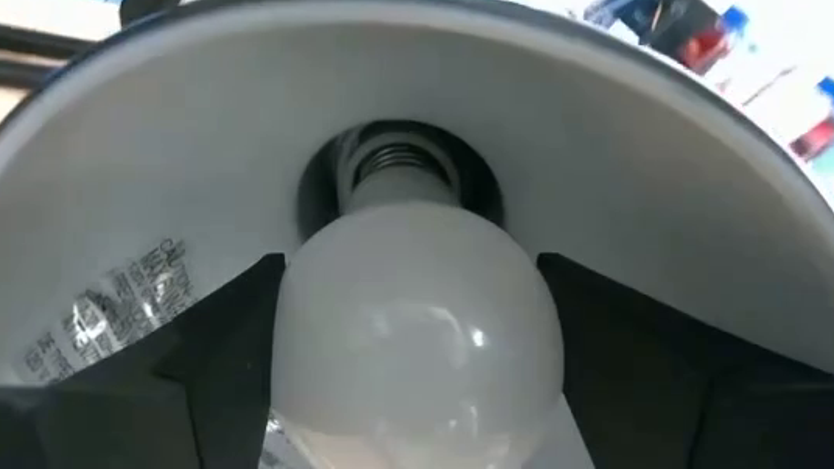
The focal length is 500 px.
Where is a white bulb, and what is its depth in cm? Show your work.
Location: (419, 345)
Opposite edges: (274, 335), (559, 335)
Size in the image = 559 − 274 = 285 px
Actual size ≈ 4.9 cm
Distance from the camera = focal length × actual size / size in the image = 500 × 4.9 / 285 = 8.6 cm
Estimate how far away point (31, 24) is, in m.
0.511
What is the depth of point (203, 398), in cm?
6.3
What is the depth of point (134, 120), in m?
0.099
